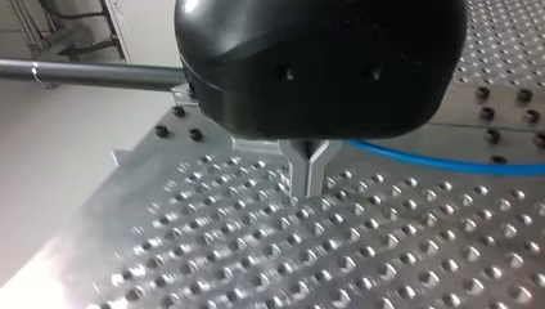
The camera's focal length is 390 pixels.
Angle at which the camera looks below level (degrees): 37°
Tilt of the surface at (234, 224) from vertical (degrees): 90°
